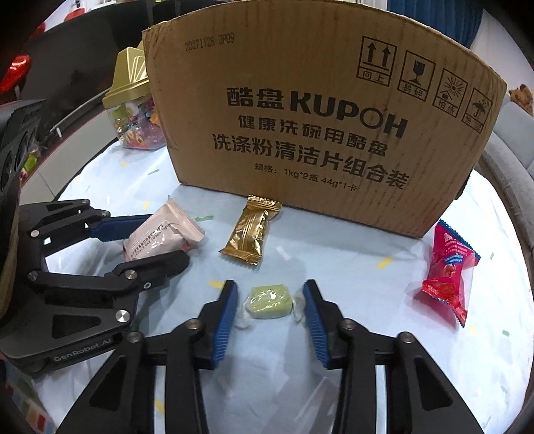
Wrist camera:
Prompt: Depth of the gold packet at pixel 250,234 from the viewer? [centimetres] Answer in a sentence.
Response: Looking through the camera, the gold packet at pixel 250,234 is about 14.5 cm away.

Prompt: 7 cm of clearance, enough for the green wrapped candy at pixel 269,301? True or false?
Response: True.

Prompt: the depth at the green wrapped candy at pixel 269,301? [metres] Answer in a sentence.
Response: The distance from the camera to the green wrapped candy at pixel 269,301 is 0.115 m.

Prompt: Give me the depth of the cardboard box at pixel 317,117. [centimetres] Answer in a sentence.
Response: The z-distance from the camera to the cardboard box at pixel 317,117 is 9.9 cm.

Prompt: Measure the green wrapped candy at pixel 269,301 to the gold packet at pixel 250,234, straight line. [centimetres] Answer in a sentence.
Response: The straight-line distance between the green wrapped candy at pixel 269,301 and the gold packet at pixel 250,234 is 5.0 cm.

